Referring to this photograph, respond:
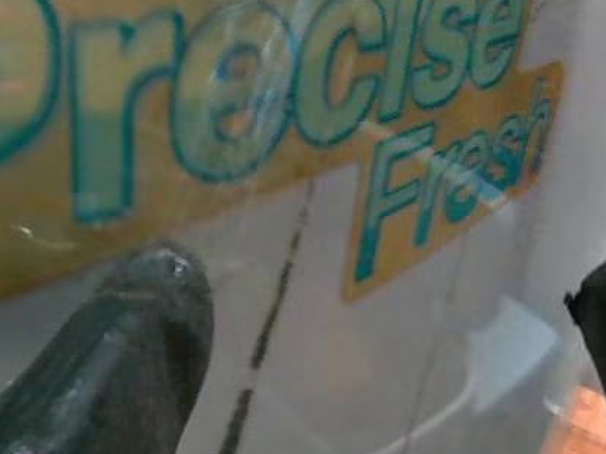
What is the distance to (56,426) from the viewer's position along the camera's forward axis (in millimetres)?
59

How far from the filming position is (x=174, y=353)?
3.24 inches

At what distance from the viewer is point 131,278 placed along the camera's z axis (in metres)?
0.085

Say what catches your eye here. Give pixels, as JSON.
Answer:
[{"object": "shiny printed sticker", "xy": [221, 102]}]

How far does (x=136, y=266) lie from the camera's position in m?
0.090

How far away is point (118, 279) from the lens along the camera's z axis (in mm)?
86

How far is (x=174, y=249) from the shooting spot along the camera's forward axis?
0.338 ft

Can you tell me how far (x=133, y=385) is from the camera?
0.228ft
